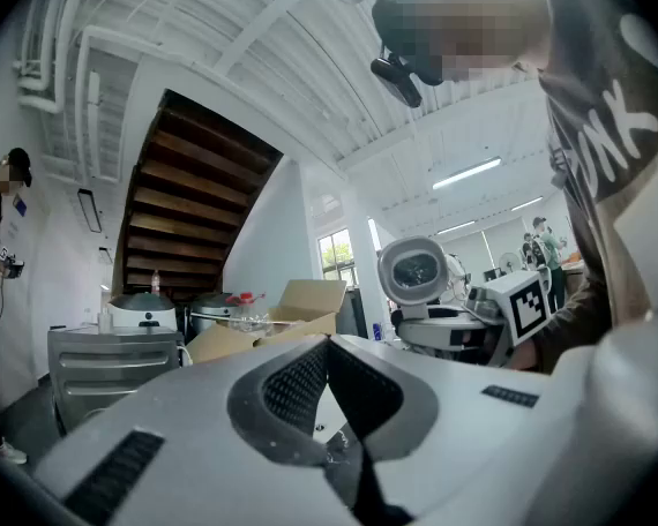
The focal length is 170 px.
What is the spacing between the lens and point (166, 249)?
153.0cm

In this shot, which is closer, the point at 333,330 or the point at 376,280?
the point at 333,330

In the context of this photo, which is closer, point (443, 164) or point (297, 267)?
point (297, 267)

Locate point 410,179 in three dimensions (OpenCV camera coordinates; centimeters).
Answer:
(144.1, -145.6, 270.8)

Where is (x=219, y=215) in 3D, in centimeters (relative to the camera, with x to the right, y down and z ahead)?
(-126.8, -54.7, 177.0)

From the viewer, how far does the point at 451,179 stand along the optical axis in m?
2.18

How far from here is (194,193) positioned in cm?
148.1

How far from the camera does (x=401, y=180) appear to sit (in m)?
2.72

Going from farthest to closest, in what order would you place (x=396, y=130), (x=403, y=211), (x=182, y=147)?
(x=403, y=211), (x=396, y=130), (x=182, y=147)

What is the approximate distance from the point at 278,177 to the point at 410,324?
214.4cm

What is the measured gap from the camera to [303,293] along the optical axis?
4.557 ft

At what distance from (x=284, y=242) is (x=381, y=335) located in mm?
1282

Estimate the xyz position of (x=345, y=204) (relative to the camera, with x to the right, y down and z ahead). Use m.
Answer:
(0.241, -0.828, 2.380)

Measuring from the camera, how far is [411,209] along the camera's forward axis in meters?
3.60

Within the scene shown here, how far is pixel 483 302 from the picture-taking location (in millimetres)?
186

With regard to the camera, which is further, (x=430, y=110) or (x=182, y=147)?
(x=430, y=110)

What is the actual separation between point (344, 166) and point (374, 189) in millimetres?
1008

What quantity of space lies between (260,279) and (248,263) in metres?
0.33

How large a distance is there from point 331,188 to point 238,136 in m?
1.33

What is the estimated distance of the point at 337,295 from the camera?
1258 millimetres

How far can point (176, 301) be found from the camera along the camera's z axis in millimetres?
1869

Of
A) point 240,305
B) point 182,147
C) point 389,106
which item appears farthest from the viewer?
point 389,106

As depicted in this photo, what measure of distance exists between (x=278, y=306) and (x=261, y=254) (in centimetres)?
73.8
